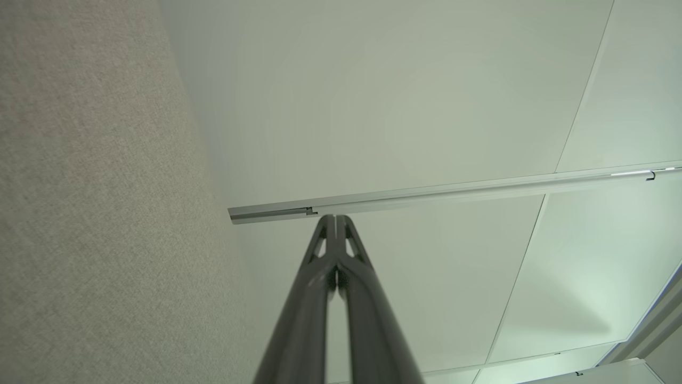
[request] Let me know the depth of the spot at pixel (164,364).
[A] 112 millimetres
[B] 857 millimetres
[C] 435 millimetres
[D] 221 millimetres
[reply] D
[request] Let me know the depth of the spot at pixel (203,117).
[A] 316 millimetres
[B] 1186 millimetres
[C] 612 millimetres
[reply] C
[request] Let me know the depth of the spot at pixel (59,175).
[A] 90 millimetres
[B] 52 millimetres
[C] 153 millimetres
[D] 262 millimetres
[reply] C
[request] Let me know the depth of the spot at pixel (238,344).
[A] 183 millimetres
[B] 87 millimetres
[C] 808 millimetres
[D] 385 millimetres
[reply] D
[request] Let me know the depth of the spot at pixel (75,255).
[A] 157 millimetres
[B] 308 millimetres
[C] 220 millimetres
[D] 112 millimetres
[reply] A
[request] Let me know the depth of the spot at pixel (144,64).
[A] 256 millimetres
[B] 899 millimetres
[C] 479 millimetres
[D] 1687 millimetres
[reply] A
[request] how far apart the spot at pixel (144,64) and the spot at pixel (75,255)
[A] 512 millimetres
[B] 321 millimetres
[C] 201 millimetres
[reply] C
